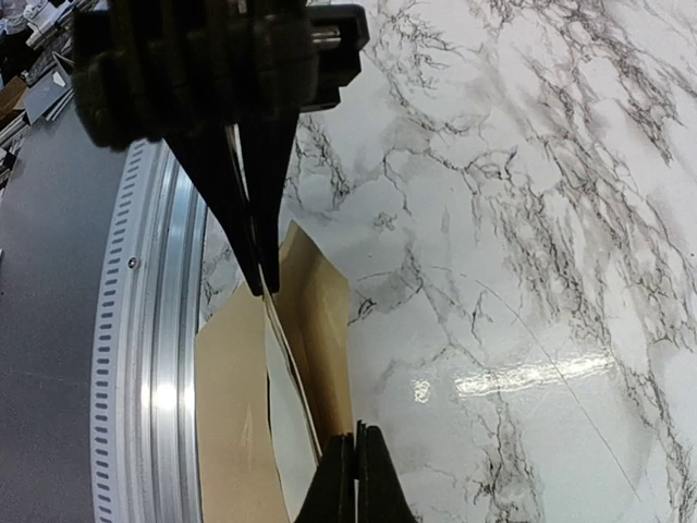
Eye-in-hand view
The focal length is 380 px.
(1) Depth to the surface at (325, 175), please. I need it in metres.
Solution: 0.284 m
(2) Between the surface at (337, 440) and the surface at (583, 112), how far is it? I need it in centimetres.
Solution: 30.1 cm
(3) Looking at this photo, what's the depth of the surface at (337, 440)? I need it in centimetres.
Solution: 8.6 cm
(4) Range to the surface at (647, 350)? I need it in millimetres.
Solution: 178 mm
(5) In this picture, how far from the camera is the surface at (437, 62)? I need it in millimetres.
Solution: 298 mm
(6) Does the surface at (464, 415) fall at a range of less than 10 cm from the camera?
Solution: no
